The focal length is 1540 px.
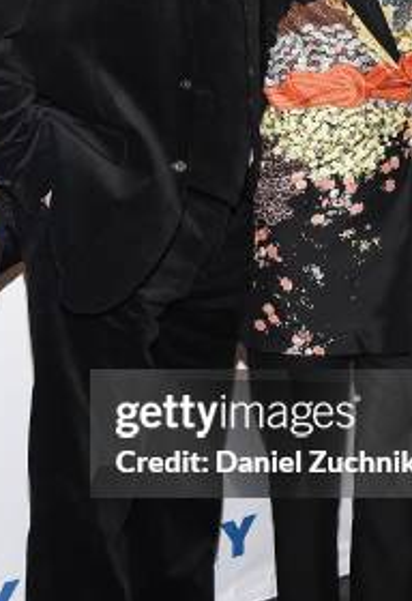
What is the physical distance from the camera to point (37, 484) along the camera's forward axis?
2.71 meters

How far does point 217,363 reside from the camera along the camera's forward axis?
9.58ft

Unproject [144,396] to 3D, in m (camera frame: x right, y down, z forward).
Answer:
(-0.11, 0.17, 2.74)

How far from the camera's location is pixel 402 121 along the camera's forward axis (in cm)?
287

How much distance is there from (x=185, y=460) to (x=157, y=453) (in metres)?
0.11

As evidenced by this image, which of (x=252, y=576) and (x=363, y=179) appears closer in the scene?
(x=363, y=179)

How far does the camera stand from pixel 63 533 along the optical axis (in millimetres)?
2687

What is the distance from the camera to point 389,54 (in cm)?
282

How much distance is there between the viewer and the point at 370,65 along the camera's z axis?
2.81 meters

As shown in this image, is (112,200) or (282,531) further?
(282,531)

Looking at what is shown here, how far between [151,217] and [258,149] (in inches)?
14.5

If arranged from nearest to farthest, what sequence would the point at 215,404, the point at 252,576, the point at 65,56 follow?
the point at 65,56 < the point at 215,404 < the point at 252,576

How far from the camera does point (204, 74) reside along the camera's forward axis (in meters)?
2.55

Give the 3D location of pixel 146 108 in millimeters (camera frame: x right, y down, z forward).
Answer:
(-97, -315, 2510)

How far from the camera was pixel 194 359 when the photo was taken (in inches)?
113

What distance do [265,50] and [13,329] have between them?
3.13 ft

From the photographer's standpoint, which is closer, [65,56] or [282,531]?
[65,56]

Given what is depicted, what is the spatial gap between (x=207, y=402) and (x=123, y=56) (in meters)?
0.76

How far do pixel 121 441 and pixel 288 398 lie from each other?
18.4 inches

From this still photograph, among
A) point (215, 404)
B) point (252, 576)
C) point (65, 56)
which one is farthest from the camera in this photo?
point (252, 576)

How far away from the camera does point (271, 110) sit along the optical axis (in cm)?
284

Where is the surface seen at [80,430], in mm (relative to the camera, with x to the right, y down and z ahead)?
(-215, 222, 2644)

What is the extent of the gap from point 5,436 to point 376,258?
3.31ft
